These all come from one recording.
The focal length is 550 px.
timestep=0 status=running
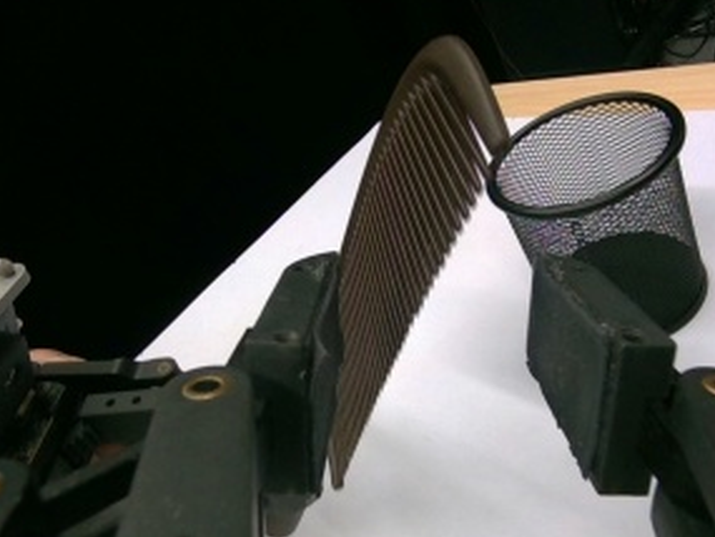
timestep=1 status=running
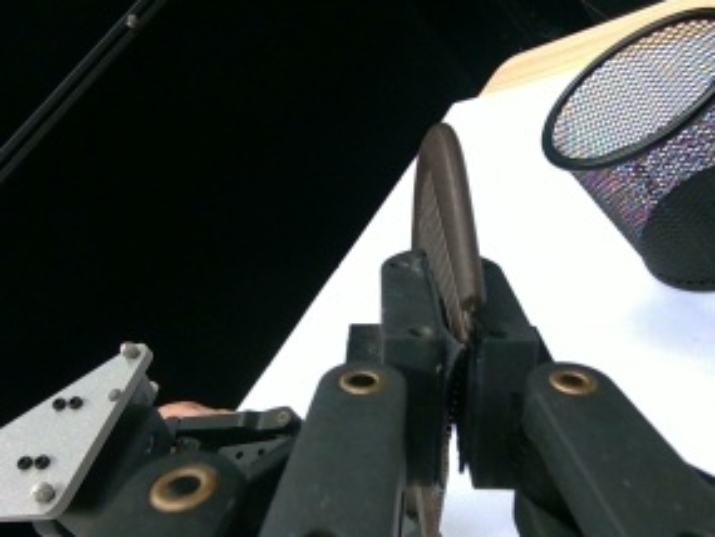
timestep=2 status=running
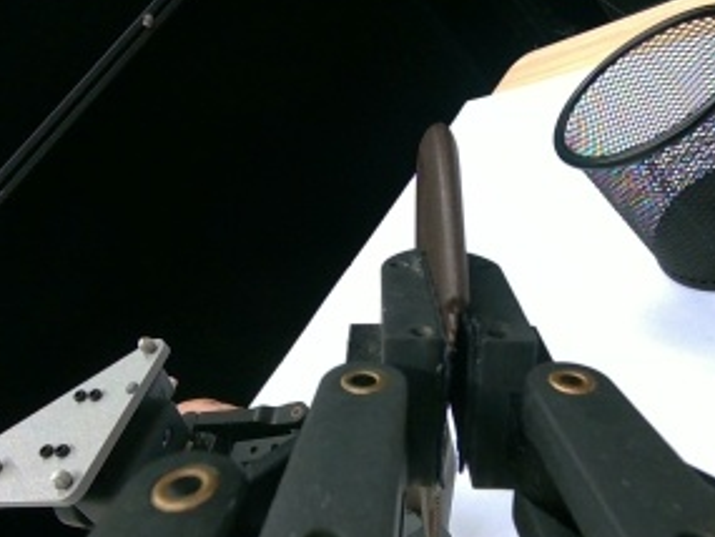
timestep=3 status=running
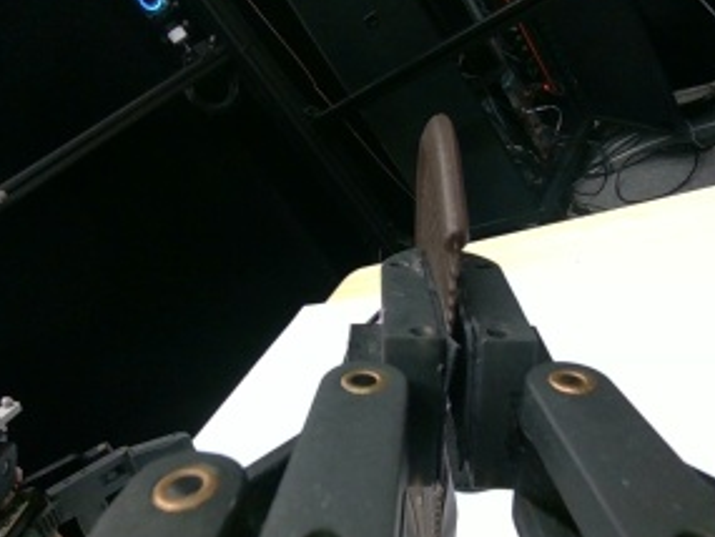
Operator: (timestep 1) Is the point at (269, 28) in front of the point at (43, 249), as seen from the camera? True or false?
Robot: False.
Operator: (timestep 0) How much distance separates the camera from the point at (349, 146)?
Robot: Roughly 61.4 inches from the viewpoint.
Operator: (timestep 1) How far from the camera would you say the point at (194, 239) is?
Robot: It's roughly 48.0 inches from the lens.
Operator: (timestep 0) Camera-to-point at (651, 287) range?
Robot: 9.7 inches or so.
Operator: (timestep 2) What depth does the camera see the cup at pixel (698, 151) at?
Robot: Somewhere near 7.8 inches.
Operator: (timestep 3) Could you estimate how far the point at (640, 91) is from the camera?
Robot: 62.8 inches, roughly.
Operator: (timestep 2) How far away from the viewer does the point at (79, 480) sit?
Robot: It's 7.2 inches away.
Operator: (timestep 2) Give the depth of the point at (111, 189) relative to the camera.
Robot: Its depth is about 44.1 inches.
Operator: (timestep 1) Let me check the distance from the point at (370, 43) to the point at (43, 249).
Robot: Best guess: 34.9 inches.
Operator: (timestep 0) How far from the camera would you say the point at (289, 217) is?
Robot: 22.9 inches or so.
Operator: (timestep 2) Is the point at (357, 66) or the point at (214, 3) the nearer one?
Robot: The point at (214, 3) is nearer the lens.
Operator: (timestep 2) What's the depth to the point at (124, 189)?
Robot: The camera is 44.6 inches from the point at (124, 189).
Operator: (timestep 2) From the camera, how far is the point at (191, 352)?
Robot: I'd estimate 49.0 inches.
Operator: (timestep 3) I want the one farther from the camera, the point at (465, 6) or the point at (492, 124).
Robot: The point at (465, 6) lies farther out.
